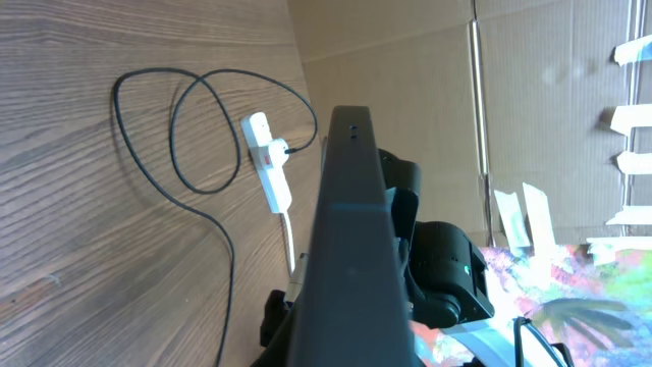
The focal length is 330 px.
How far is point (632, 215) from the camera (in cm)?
81.1
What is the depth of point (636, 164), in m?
0.77
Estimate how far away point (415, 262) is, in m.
0.28
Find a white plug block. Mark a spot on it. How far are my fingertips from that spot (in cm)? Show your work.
Where the fingertips would meet: pixel (323, 301), depth ≈ 9.5 cm
White plug block: pixel (268, 148), depth ≈ 61.3 cm
Forward = object depth − fingertip depth = 61.3 − 9.5 = 51.8 cm
Right of the fingertips ≈ -10.7 cm
Down from the fingertips ≈ -10.0 cm
Straight-line distance = √(forward² + right² + down²) = √(51.8² + (-10.7)² + (-10.0)²) = 53.8 cm
